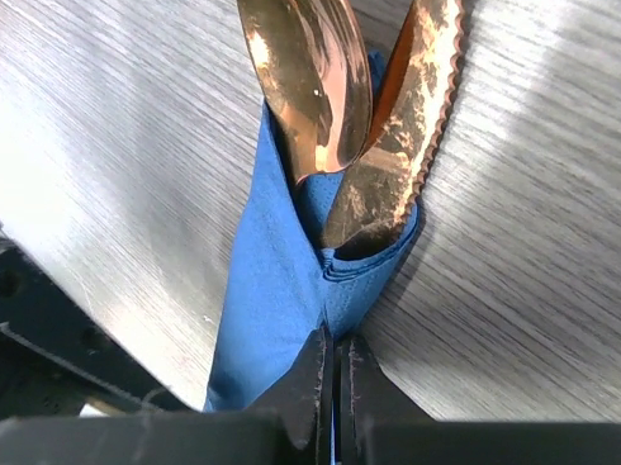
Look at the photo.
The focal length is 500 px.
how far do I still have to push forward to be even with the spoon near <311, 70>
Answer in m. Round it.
0.02 metres
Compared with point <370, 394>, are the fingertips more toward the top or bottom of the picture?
top
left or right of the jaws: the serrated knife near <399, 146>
right
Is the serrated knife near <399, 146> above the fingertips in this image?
yes
